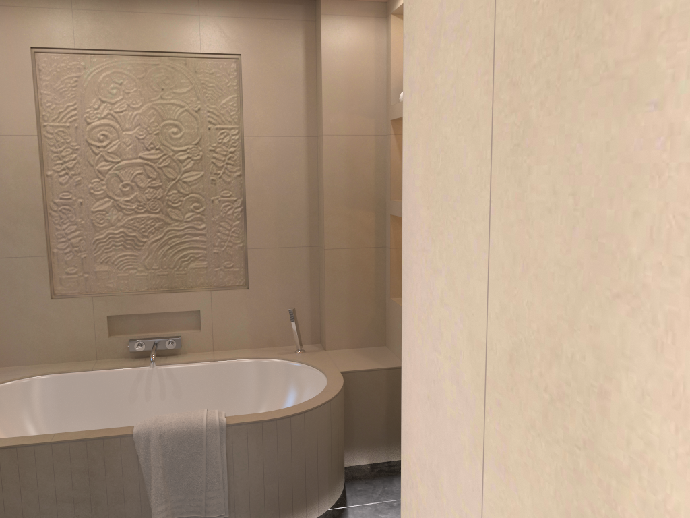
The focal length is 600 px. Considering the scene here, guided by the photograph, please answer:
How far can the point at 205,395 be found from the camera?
3305 millimetres

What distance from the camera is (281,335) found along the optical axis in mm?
3584

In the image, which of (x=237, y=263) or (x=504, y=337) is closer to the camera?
(x=504, y=337)

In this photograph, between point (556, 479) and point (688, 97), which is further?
point (556, 479)

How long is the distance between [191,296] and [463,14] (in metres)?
3.14

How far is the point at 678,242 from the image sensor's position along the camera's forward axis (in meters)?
0.27

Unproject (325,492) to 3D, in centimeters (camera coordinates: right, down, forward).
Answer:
(-9, 108, 278)

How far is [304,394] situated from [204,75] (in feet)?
6.02

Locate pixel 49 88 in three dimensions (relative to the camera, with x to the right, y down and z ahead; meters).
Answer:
(-1.55, -0.90, 3.14)

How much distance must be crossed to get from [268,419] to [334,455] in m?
0.47

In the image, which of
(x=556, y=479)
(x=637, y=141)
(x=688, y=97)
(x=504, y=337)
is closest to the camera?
(x=688, y=97)

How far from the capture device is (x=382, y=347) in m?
3.55

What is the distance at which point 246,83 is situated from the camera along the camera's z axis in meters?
3.34

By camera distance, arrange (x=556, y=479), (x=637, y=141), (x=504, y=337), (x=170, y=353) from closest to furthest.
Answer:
(x=637, y=141), (x=556, y=479), (x=504, y=337), (x=170, y=353)

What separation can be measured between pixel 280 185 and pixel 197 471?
1.66 m

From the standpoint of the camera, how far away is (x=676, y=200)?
266mm

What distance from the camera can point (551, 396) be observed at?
1.22ft

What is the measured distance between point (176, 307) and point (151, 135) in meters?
0.97

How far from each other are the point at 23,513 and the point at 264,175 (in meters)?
2.00

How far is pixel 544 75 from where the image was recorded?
364 mm

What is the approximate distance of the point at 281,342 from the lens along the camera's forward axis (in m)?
3.59

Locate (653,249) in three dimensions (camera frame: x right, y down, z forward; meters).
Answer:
(0.14, 0.00, 0.28)

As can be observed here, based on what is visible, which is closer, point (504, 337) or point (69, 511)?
point (504, 337)
